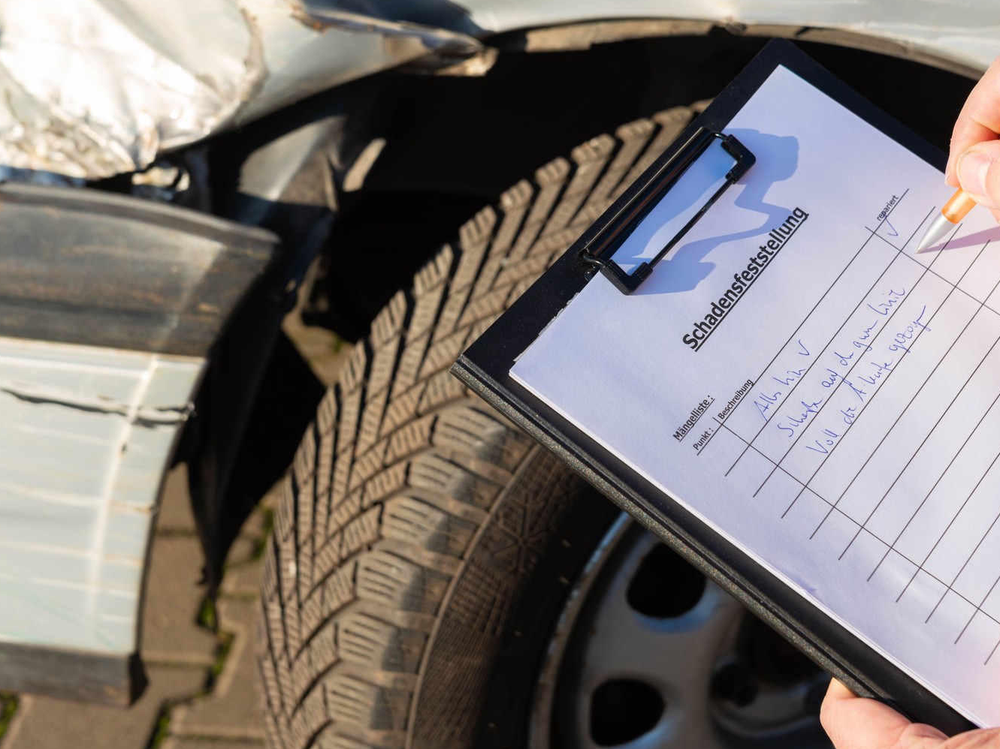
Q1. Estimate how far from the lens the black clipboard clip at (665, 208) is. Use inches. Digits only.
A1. 21.7

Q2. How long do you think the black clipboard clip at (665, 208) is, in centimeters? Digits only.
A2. 9.5

